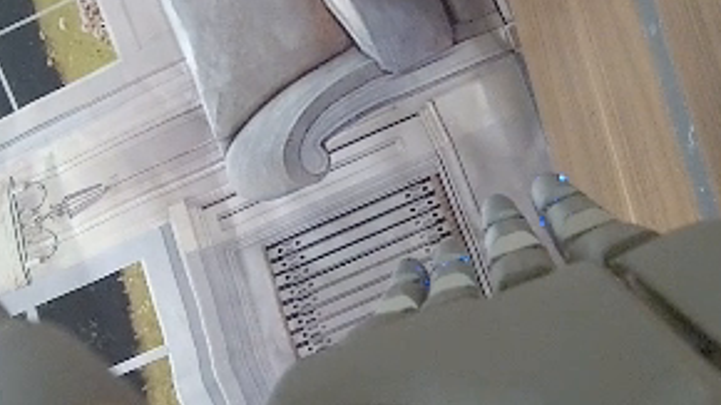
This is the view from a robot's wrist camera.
Which one is more in the foreground, pixel column 319, row 93 or pixel column 625, row 75? Answer: pixel column 625, row 75
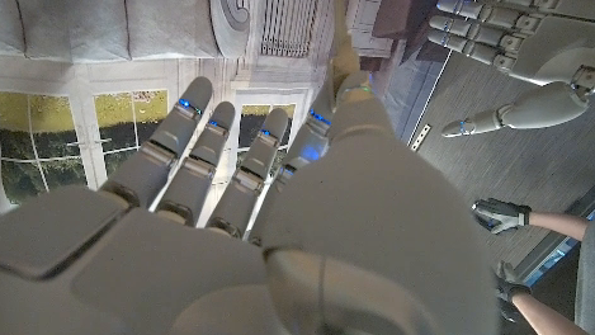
Which one is more in the foreground, pixel column 552, row 145 or pixel column 373, row 86? Answer: pixel column 373, row 86
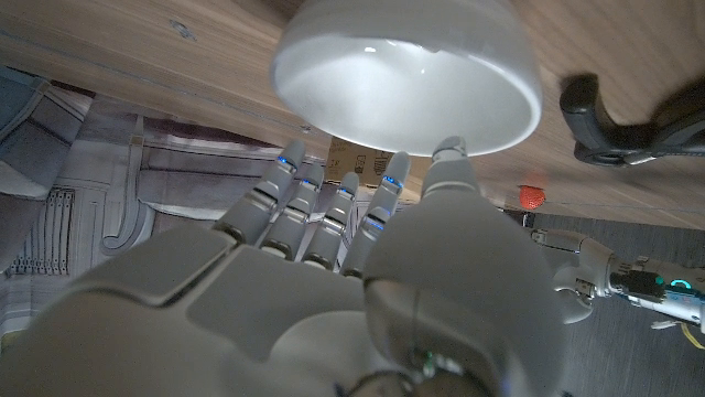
Which one is more in the foreground, pixel column 565, row 237 or pixel column 251, row 151? Answer: pixel column 565, row 237
